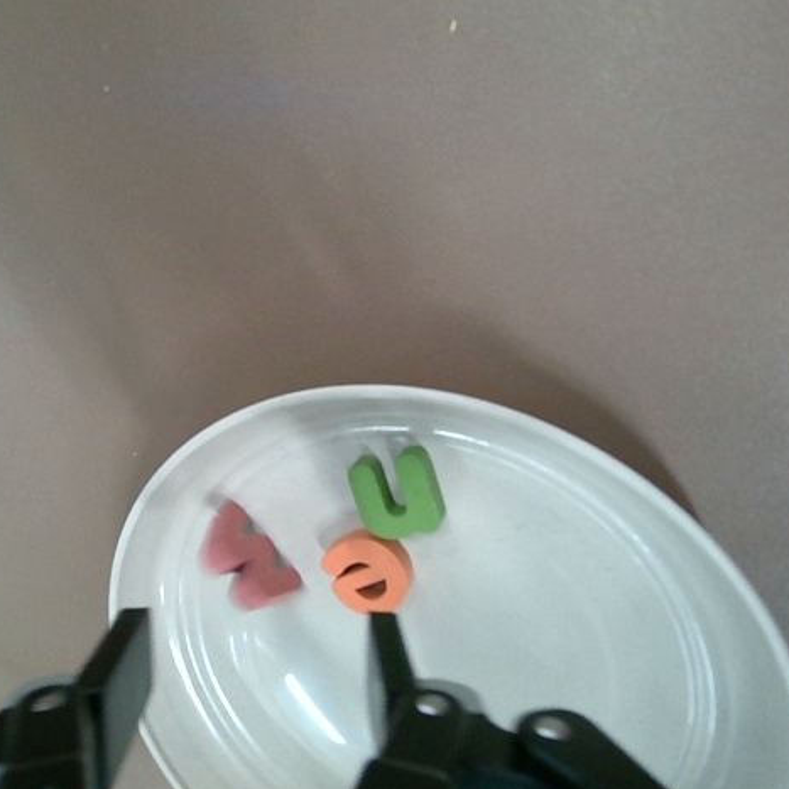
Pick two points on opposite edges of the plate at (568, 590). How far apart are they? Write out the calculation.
Real size ≈ 18.4 cm
Edge pixels: (110, 598), (757, 598)
Size in pixels = 757 - 110 = 647 px
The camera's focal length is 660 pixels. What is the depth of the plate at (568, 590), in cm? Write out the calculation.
Depth = focal length · real size / size in pixels = 660 · 18.4 / 647 = 18.8 cm
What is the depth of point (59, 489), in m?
0.248
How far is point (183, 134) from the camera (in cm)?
18.7
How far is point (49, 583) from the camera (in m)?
0.265
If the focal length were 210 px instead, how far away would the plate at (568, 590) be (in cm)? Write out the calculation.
Depth = focal length · real size / size in pixels = 210 · 18.4 / 647 = 6.0 cm
